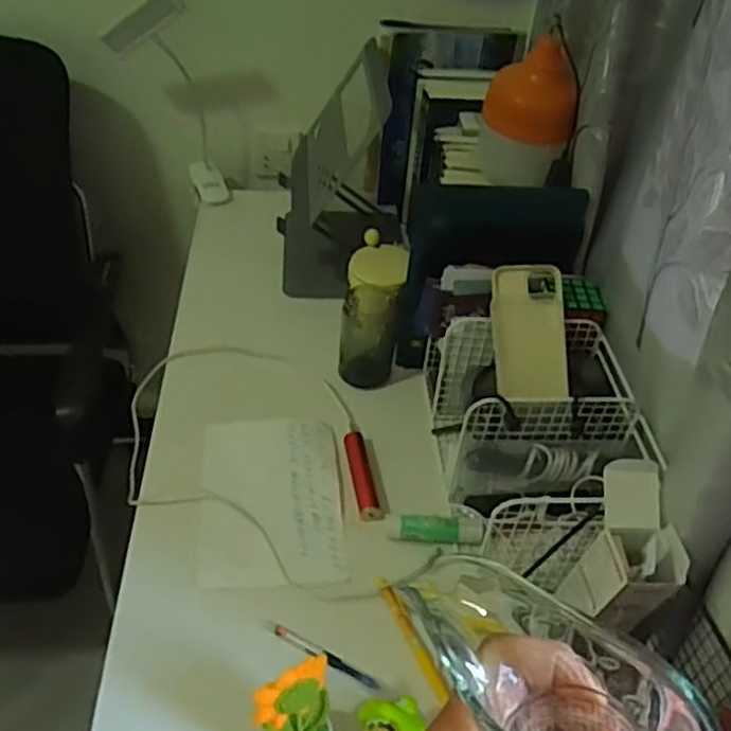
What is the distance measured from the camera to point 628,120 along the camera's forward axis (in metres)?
0.769

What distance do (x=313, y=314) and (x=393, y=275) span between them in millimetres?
131

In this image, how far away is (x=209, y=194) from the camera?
125.5 cm

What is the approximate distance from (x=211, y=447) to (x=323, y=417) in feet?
0.446

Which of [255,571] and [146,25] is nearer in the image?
[255,571]

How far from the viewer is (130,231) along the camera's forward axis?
1352 mm

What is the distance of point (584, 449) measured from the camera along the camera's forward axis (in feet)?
2.382

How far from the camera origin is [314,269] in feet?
3.583

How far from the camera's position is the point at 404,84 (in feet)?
3.700

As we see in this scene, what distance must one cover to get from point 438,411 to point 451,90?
48.2 centimetres

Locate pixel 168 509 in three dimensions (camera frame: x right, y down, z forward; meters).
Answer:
(-0.206, 0.150, 0.752)

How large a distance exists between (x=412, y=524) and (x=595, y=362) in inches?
10.86

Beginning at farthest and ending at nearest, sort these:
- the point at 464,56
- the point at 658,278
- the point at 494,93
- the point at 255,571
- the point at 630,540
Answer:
the point at 464,56 > the point at 494,93 > the point at 255,571 > the point at 658,278 > the point at 630,540

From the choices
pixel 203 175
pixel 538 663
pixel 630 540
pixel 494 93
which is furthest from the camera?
pixel 203 175

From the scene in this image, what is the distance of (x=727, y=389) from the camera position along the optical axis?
454mm

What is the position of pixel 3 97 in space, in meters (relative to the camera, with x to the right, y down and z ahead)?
(-0.732, -0.541, 1.454)

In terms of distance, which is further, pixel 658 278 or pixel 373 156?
pixel 373 156

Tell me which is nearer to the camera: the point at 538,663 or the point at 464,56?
the point at 538,663

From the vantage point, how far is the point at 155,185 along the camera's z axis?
1.317m

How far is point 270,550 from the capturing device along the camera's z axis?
72.8 centimetres

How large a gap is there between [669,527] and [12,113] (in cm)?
149.1

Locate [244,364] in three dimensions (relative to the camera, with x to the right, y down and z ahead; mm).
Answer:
(-157, -1, 931)

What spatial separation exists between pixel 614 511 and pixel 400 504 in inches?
10.34
